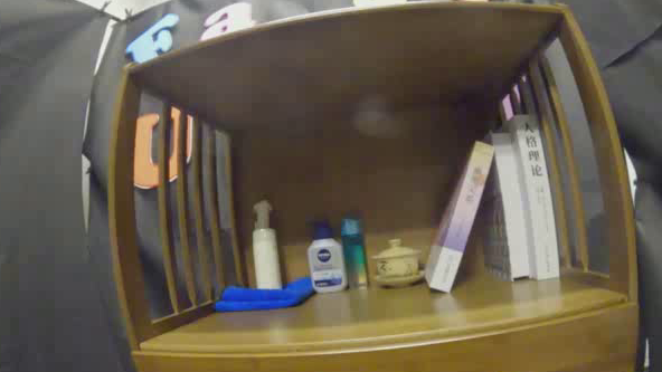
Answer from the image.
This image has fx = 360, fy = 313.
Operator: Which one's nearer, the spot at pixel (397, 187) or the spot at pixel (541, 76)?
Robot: The spot at pixel (541, 76).
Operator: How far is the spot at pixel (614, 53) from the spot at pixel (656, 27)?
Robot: About 19.5cm.
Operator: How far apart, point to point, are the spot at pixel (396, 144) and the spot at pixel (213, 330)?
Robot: About 48.3cm.
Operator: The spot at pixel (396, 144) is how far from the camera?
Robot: About 67.2cm.
